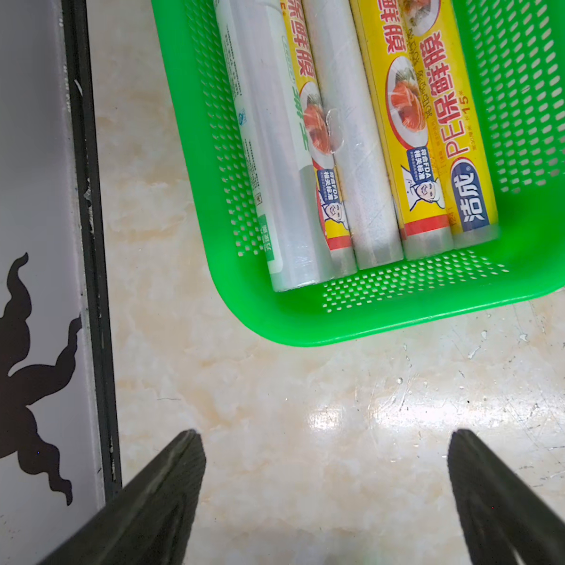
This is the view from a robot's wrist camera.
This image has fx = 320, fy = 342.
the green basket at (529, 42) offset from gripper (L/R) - right 5.8 inches
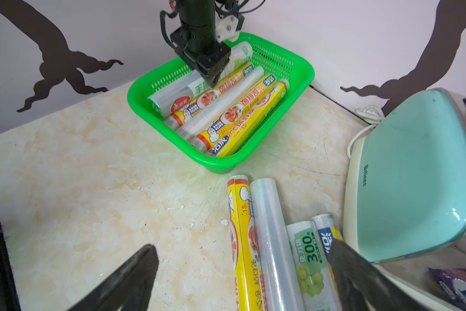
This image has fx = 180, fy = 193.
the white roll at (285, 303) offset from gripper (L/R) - right 2.1 inches
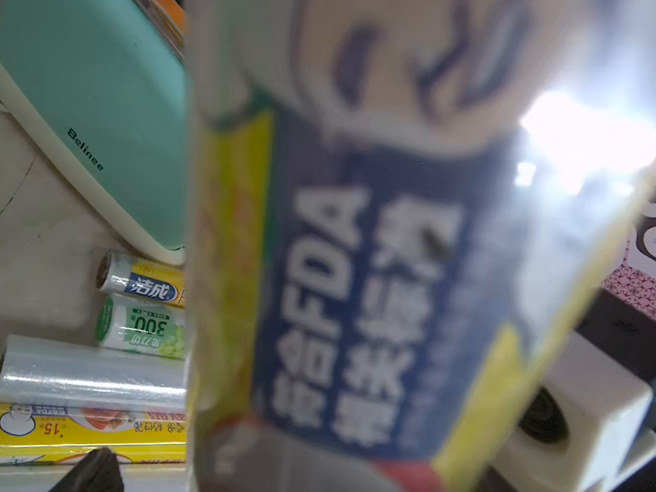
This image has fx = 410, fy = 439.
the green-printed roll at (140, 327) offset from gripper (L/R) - left 5.0 inches
